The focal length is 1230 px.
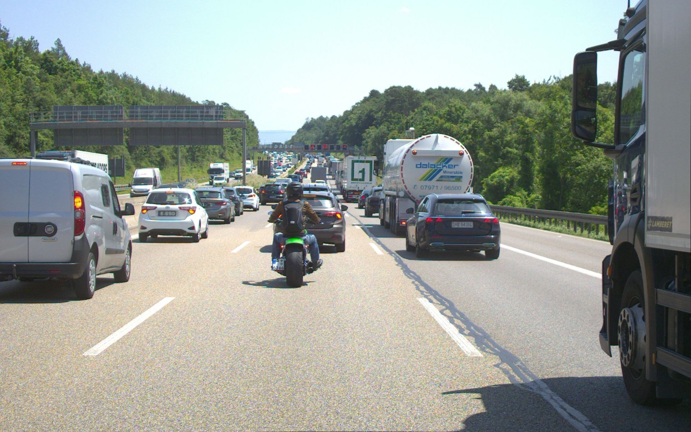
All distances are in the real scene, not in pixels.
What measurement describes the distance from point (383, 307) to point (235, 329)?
123 inches

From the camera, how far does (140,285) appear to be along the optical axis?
62.3 ft

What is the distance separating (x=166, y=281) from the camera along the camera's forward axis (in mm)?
19910

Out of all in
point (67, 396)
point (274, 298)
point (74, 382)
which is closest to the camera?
point (67, 396)

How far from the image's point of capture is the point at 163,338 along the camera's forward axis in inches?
488

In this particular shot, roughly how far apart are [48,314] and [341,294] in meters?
4.78

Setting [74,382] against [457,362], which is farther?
[457,362]

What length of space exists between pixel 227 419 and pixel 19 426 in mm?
1336

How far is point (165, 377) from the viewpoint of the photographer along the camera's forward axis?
998 cm

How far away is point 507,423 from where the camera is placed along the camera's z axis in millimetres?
8130

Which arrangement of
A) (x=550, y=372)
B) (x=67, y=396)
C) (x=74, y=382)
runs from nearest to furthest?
(x=67, y=396) → (x=74, y=382) → (x=550, y=372)

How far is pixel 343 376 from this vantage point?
10.1 meters

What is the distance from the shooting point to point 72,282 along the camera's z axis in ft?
53.8

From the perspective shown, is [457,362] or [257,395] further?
[457,362]

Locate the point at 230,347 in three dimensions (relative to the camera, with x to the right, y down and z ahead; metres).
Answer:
(-1.08, 1.29, 11.86)

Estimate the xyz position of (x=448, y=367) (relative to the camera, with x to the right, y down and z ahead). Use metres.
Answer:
(0.91, 1.34, 10.68)

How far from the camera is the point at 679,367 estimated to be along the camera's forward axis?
7683mm

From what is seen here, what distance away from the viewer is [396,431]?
7782mm

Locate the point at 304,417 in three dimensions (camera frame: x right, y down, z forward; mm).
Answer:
(-257, 1365, 8241)

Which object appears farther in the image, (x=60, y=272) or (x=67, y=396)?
(x=60, y=272)

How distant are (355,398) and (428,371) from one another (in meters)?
1.56

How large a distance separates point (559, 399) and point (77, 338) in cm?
548

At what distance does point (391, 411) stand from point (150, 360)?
3.02 meters
